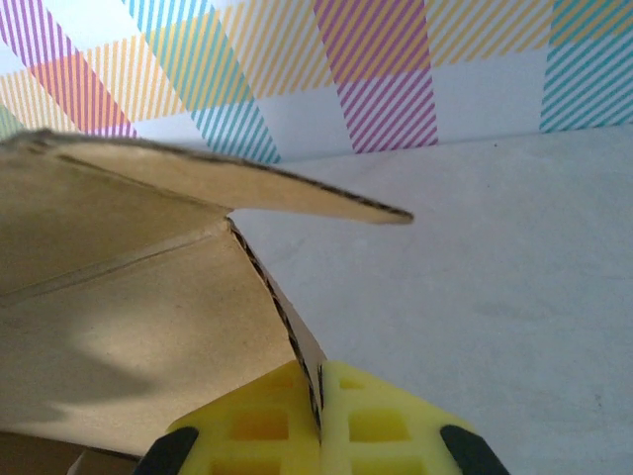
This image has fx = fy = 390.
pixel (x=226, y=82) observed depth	39 centimeters.
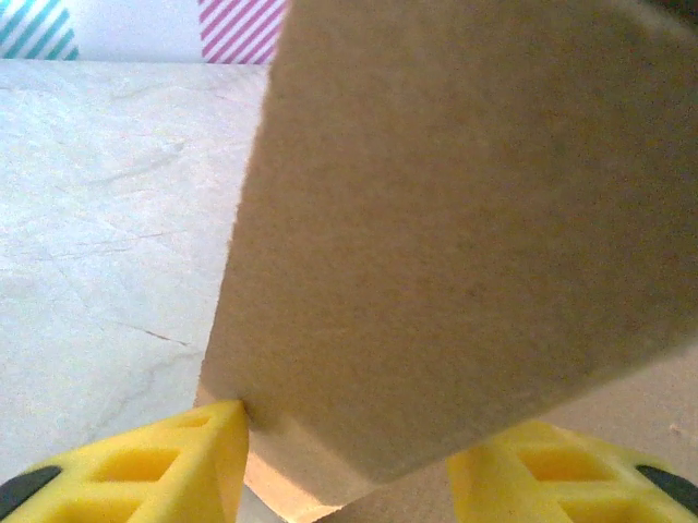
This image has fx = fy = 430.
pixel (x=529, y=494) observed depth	6 centimeters.
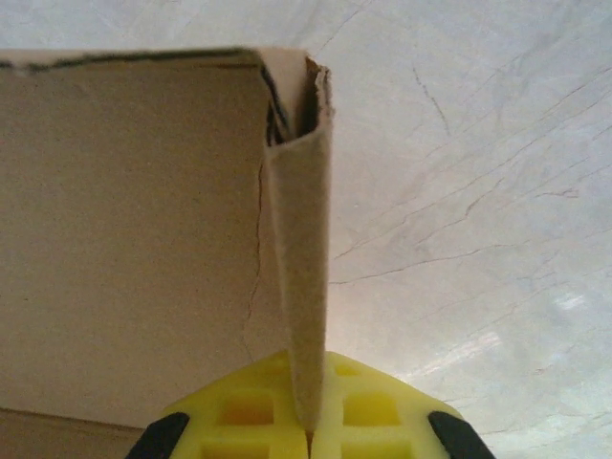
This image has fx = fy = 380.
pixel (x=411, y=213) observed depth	22 centimeters.
